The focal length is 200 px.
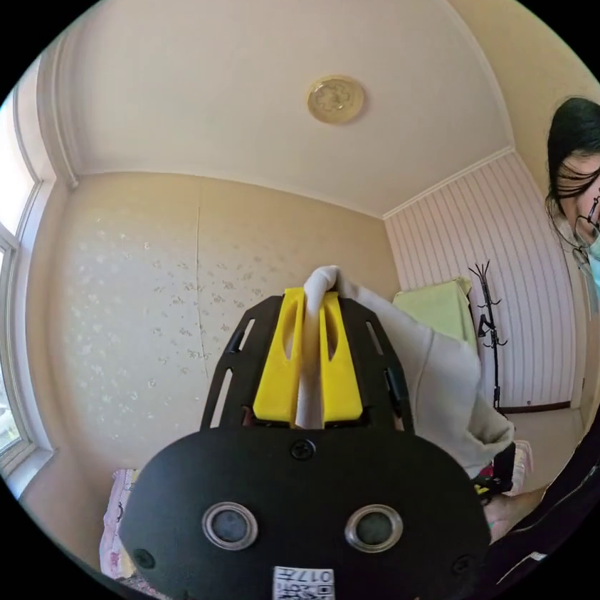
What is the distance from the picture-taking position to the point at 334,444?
0.159ft

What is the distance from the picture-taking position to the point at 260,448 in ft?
0.157

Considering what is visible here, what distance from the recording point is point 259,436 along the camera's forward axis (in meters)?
0.051

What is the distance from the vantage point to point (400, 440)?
4.7 cm

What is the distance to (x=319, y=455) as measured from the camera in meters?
0.046

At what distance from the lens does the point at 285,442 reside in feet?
0.162
